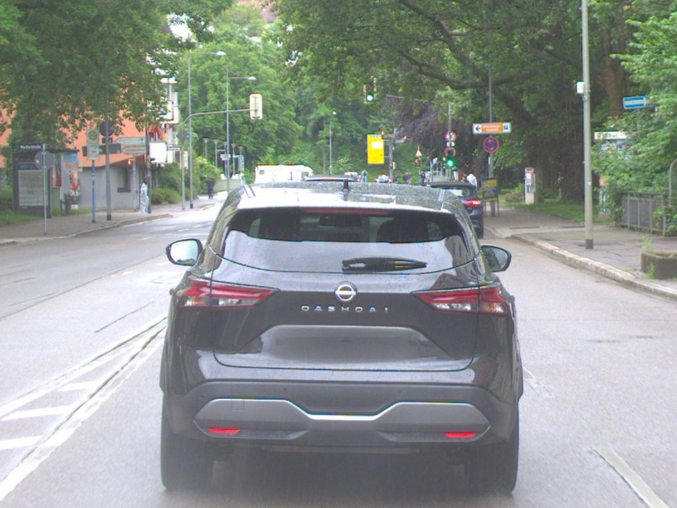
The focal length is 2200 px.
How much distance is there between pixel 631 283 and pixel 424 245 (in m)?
23.2

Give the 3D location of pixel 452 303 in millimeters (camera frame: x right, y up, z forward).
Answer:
(539, -228, 10336)

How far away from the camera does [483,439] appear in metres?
10.1

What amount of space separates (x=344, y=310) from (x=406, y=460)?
0.75 meters

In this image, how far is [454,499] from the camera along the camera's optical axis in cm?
1027

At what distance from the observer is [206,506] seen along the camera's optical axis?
10.2 meters

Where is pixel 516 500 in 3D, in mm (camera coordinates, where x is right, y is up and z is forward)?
(840, -1154, 10341)

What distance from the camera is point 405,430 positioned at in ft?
33.4

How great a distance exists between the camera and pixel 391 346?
400 inches

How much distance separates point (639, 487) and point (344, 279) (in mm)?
3109

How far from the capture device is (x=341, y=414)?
1014 cm

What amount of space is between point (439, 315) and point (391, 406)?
485 mm

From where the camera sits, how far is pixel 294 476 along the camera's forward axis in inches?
400

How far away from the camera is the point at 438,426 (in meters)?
10.1

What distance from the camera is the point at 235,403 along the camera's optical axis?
33.3 ft

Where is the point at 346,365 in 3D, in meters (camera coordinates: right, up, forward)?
(0.04, -0.51, 10.16)

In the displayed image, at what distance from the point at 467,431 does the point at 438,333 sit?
18.2 inches

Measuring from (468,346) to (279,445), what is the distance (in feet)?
3.23
